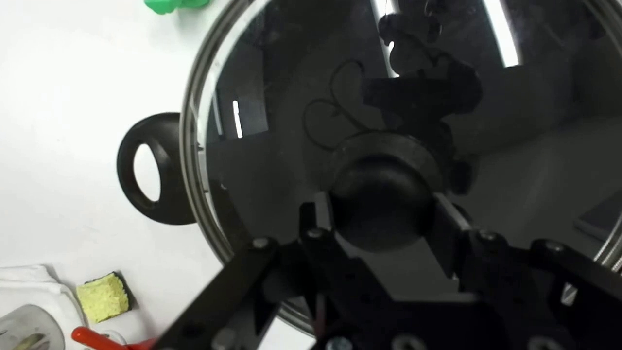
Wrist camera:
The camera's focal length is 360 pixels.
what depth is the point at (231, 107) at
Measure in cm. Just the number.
20.7

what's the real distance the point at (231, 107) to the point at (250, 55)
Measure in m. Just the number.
0.031

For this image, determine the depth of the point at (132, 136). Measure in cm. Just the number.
38.3

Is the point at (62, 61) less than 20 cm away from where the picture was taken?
no

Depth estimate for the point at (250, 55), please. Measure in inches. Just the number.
7.7

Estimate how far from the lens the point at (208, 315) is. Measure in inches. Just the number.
3.5

